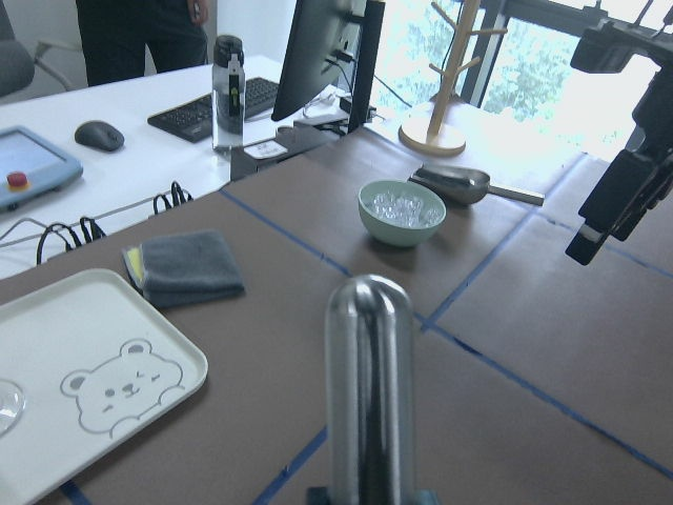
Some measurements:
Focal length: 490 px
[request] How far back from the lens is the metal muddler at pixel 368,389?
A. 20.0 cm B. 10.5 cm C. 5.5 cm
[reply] B.
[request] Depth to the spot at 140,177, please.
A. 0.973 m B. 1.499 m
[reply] A.
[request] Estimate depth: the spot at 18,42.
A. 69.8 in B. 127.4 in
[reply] A.
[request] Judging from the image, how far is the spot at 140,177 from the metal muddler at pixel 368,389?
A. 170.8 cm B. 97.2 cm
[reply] B.
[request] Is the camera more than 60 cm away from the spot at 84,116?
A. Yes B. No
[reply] A.
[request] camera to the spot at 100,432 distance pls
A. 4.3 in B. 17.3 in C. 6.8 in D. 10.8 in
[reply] B.
